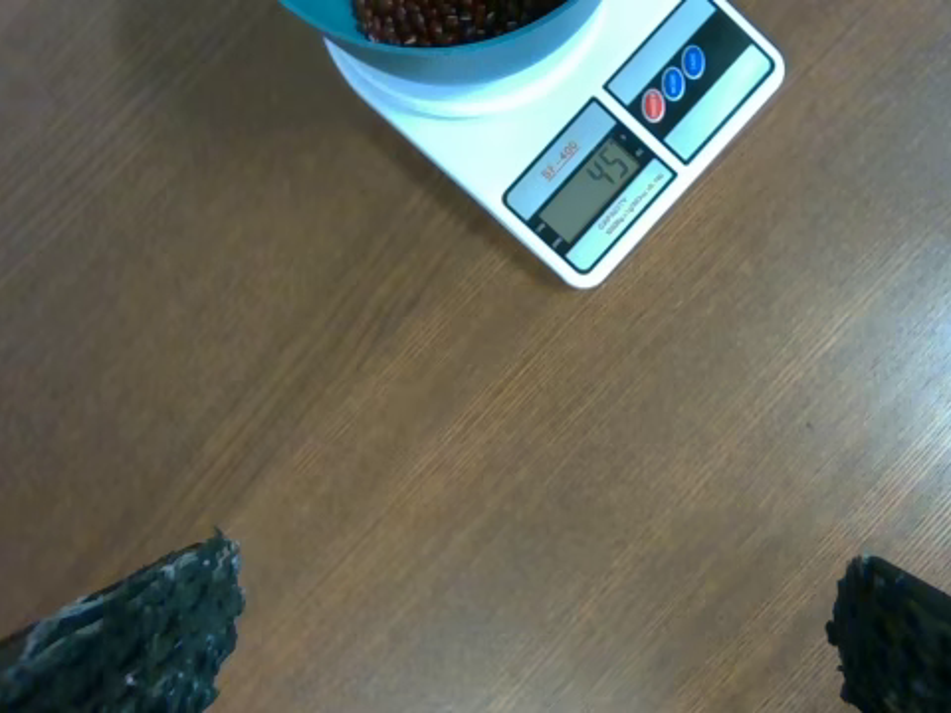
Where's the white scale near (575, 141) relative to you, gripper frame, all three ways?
The end effector reaches the white scale with its fingertips after moving 0.013 m right, 0.030 m up and 0.252 m forward.
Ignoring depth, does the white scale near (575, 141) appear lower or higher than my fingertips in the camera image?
The white scale near (575, 141) is higher in the camera image.
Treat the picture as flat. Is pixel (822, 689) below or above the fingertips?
Pixel (822, 689) appears below the fingertips in the picture.
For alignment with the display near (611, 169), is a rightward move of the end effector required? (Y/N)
Y
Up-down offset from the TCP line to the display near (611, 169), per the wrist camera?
In the tool frame, the up-or-down offset from the tool line to the display near (611, 169) is 0.018 m up.
